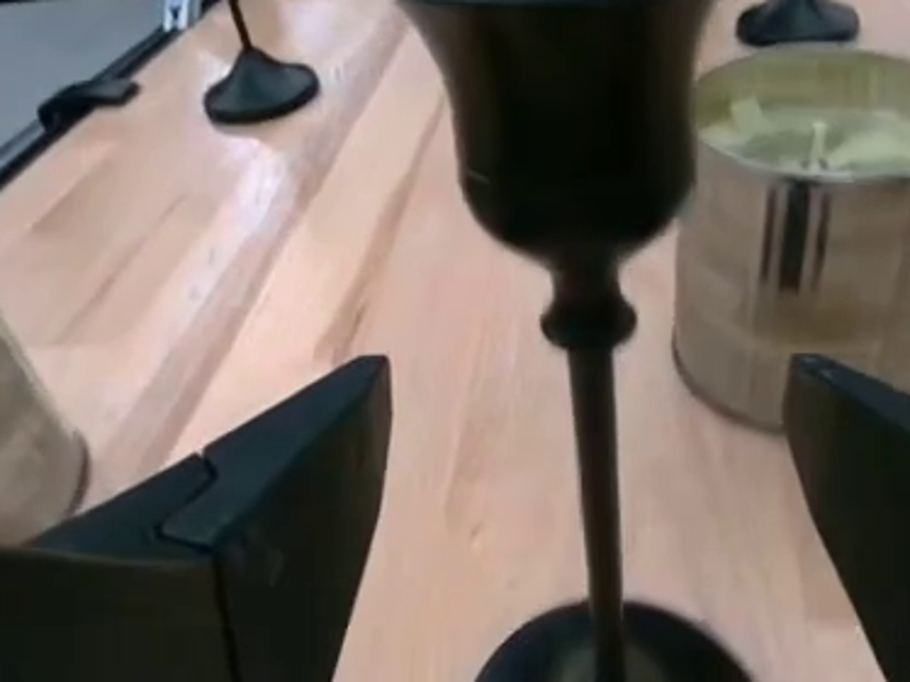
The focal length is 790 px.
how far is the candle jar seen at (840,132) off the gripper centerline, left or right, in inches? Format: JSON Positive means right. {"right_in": 3}
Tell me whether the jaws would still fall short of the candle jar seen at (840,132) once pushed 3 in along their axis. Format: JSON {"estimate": true}
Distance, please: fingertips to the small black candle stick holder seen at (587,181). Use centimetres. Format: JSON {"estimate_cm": 4}
